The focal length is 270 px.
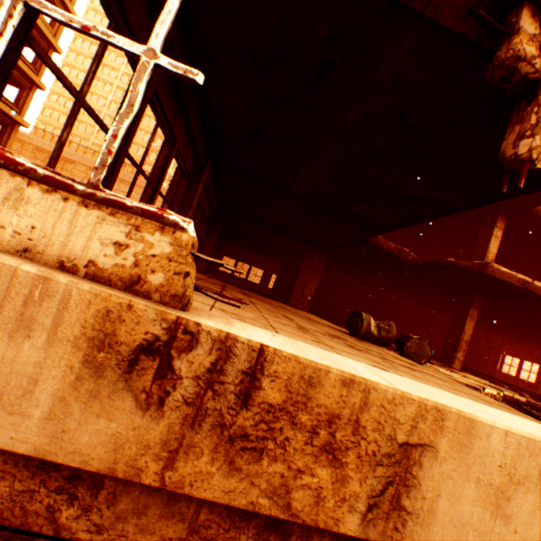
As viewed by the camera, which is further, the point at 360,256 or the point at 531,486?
the point at 360,256

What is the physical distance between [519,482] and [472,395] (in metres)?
1.64

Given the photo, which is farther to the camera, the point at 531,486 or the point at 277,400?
the point at 531,486

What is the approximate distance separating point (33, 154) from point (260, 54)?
182ft

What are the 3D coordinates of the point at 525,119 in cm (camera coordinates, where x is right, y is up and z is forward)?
(154, 91, 163)

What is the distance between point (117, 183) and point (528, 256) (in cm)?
4952

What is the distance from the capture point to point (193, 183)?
5.95 meters

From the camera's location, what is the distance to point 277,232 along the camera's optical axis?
11102mm

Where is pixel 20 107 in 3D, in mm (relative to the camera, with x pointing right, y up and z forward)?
(-17459, 11373, 18906)

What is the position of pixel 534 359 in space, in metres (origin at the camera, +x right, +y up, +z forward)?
(19.61, -6.62, 20.08)

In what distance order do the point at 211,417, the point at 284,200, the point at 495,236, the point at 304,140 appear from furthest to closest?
1. the point at 495,236
2. the point at 284,200
3. the point at 304,140
4. the point at 211,417

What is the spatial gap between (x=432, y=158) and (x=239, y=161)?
144 inches

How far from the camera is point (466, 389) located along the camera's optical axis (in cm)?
310

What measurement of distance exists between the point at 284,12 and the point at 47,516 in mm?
3714

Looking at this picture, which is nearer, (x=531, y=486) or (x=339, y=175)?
(x=531, y=486)

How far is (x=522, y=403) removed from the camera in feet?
23.5

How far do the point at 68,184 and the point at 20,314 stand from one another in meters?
0.60

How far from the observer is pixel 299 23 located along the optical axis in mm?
2441

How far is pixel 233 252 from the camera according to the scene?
84.6 feet

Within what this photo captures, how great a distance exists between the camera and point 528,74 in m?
1.60

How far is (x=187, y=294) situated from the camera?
1266 mm

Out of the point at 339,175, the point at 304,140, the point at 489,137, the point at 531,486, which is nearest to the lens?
the point at 531,486

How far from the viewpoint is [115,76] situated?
52.5m
